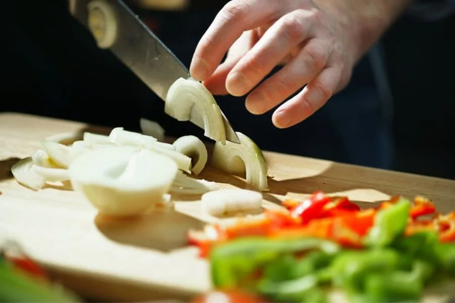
How long is the sliced onion at column 123, row 179 from one end to the other in metres? Answer in JSON.
Answer: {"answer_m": 0.066}
Can I get the width of the onion strip at column 201, row 104 in metres? Answer in JSON.
Answer: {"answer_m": 0.030}
